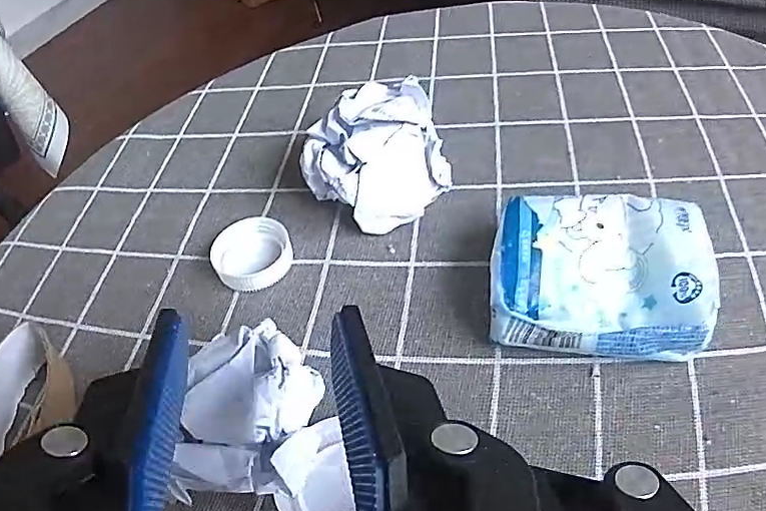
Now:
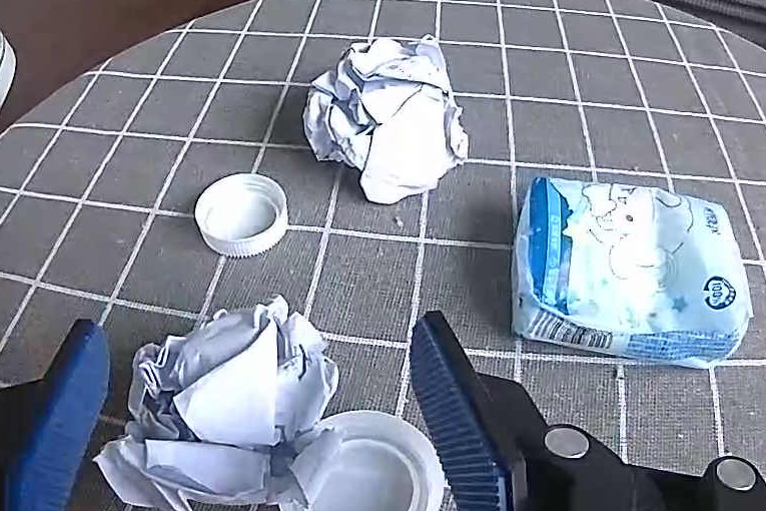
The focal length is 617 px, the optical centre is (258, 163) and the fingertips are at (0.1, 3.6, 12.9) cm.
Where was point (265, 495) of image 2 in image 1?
[253, 486]
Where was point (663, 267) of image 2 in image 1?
[634, 268]
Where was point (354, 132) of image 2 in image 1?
[344, 172]
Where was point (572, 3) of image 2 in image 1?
[563, 24]
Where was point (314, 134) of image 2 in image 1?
[311, 177]
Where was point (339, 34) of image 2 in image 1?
[342, 81]
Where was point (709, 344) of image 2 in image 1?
[677, 337]
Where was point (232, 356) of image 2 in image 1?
[217, 369]
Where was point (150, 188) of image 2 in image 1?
[174, 237]
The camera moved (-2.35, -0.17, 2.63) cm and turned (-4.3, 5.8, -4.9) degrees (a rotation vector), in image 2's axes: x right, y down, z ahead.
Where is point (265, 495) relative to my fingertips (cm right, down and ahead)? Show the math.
Same point in image 1: (253, 486)
Lens distortion: noticeable, but triangulation still works here
Corrected for the turn = (253, 486) rotated by (4.3, -5.8, 4.9) degrees = (167, 427)
Disparity in x = 167 - 265 = -98 px
Pixels from centre = 167 - 258 = -91 px
Depth = (focal length * move right - pixels from centre * move ahead) / disparity = (617 * (-2.35) - (-91) * 2.63) / (-98) = (-1449.95 - (-239.33)) / (-98) = -1210.62 / (-98) = 12.4 cm
Right of the camera ~ 0.2 cm
Down from the camera ~ 7.5 cm
From the fingertips = (right, down, depth) - fingertips = (0.2, 7.5, 12.4) - (0.1, 3.6, 12.9) = (0.1, 3.9, -0.5) cm
Would the fingertips close on that exact spot? no
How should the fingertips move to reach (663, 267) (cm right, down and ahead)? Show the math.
Same point in image 1: (634, 268)
Lens distortion: too large to triangulate
Depth by eye ~ 15.6 cm
Right of the camera ~ 12.3 cm
Down from the camera ~ 3.1 cm
From the fingertips = (right, down, depth) - fingertips = (12.3, 3.1, 15.6) - (0.1, 3.6, 12.9) = (12.2, -0.5, 2.7) cm
Would the fingertips close on that exact spot? no
